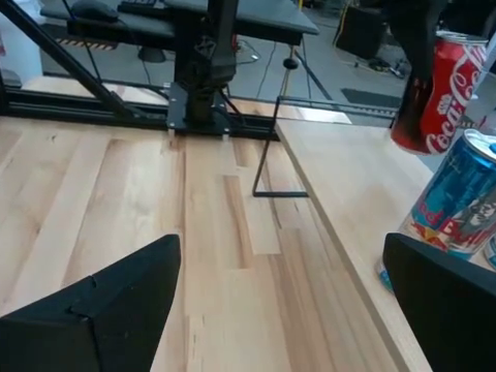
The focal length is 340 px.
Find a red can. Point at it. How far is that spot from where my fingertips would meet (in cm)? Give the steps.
Where the fingertips would meet: pixel (287, 245), depth: about 10.9 cm
Red can: pixel (437, 97), depth: about 34.1 cm
Ahead = object depth - fingertip depth = 34.1 - 10.9 = 23.2 cm
Right of the fingertips: about 17.7 cm
Down from the fingertips: about -11.1 cm
Distance = sqrt(ahead^2 + right^2 + down^2) = sqrt(23.2^2 + 17.7^2 + (-11.1)^2) = 31.2 cm
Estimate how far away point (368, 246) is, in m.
0.314
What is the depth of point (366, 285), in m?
0.278
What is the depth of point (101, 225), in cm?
45.4
